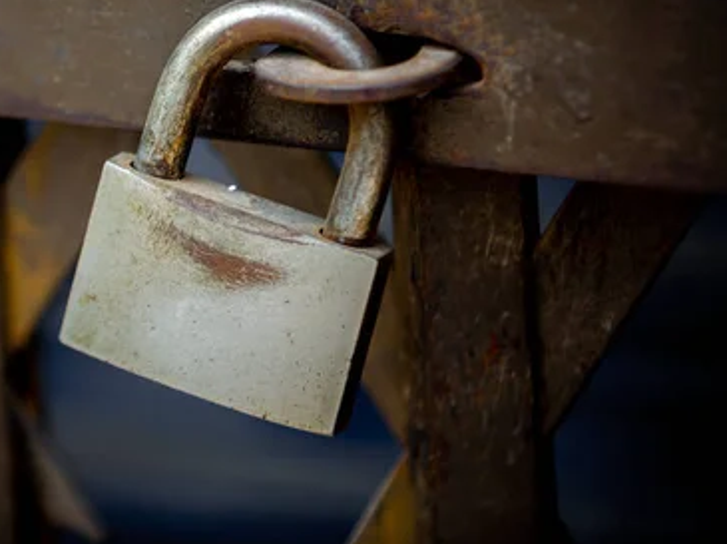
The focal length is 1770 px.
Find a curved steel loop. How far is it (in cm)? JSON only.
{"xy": [303, 38], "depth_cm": 29.9}
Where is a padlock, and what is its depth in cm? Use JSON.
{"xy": [234, 244], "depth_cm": 30.0}
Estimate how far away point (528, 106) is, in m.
0.305
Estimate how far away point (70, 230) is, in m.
0.381
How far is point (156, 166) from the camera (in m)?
0.305
